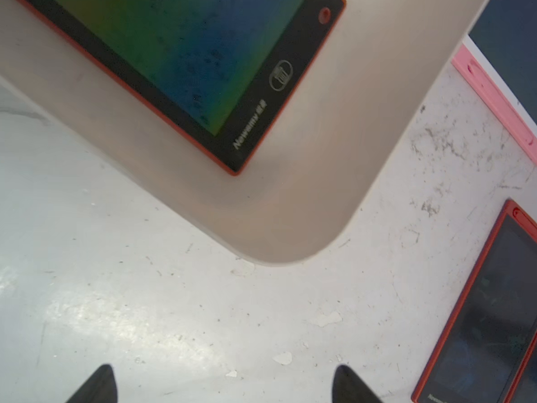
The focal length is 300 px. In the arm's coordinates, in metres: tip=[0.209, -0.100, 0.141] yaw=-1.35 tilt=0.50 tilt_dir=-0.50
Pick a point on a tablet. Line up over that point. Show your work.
Tablet: at (204, 25)
Spot straight below the gripper: (168, 270)
Offset right in the image ~ 0.023 m
Offset up in the image ~ 0.150 m
Image right, in the arm's axes = (cos(yaw), sin(yaw)) = (cos(-1.35), sin(-1.35)) = (0.219, -0.976)
Image up, in the arm's axes = (-sin(yaw), cos(yaw)) = (0.976, 0.219)
Move = offset right * image right + offset up * image up = 0.023 * (0.219, -0.976) + 0.150 * (0.976, 0.219) = (0.151, 0.010) m
Goal = tip + move = (0.209, -0.100) + (0.151, 0.010) = (0.360, -0.090) m
Distance to move = sqrt(0.151**2 + 0.010**2) = 0.151 m
Already lined up (within 0.02 m)? 0.151 >= 0.02, so no
